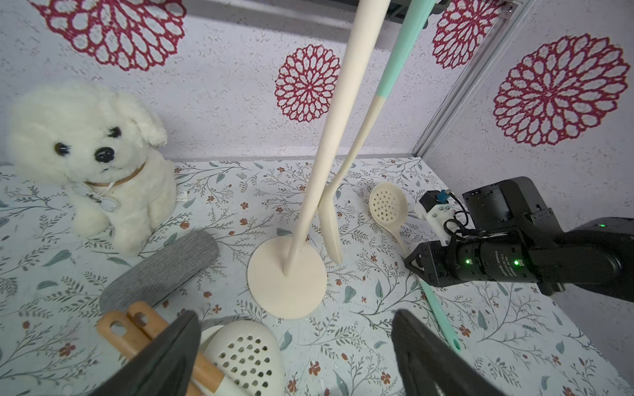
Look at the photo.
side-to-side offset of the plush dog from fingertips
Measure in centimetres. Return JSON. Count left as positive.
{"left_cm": 23.7}
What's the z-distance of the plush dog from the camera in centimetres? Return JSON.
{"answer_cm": 24.2}
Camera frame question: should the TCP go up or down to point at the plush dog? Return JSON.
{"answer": "up"}
